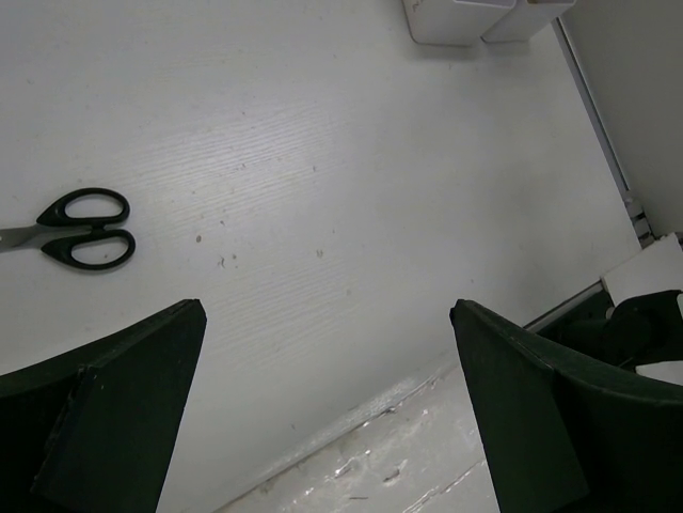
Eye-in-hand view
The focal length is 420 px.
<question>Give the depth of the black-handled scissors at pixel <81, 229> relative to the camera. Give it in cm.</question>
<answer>Depth: 31.2 cm.</answer>
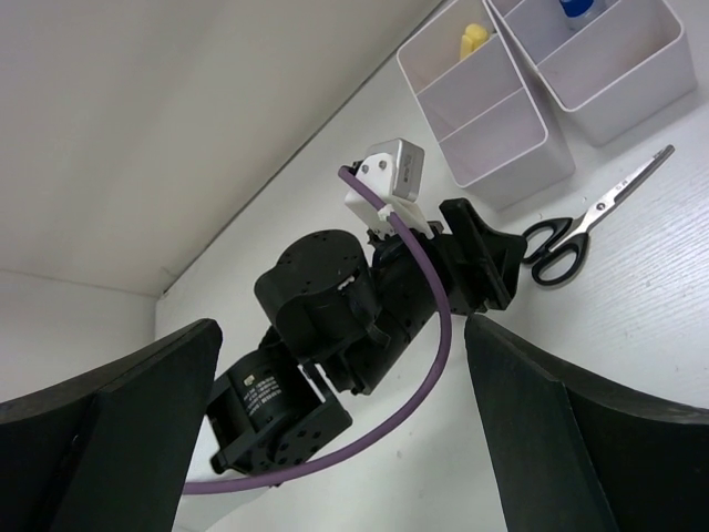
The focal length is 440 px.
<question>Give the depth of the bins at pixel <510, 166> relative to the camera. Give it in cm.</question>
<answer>Depth: 39.9 cm.</answer>
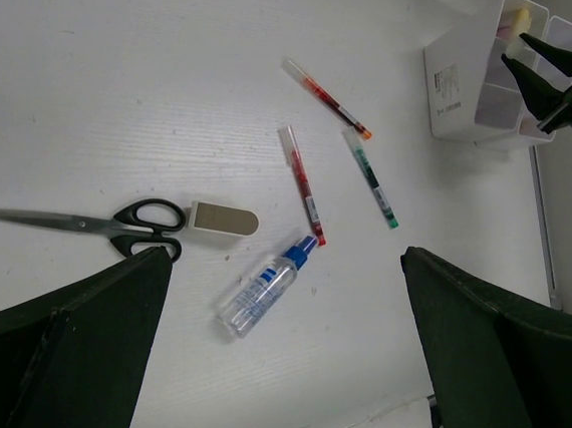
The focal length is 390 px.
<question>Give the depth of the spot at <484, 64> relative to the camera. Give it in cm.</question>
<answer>Depth: 47.1 cm.</answer>
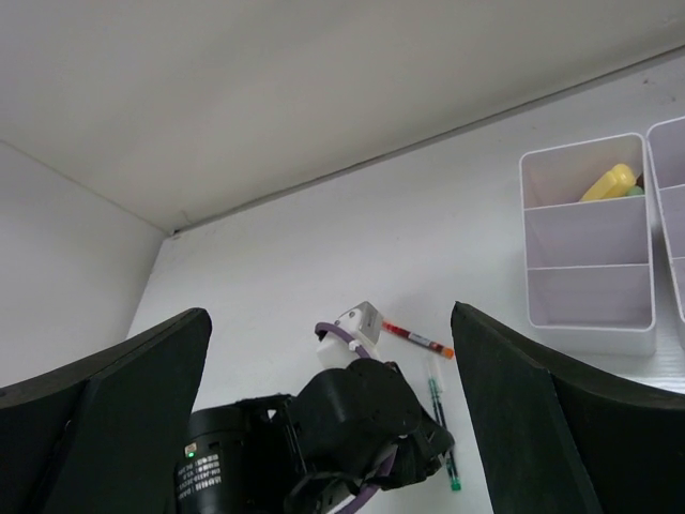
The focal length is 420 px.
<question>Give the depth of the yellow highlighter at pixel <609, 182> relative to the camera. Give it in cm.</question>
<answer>Depth: 34.8 cm.</answer>
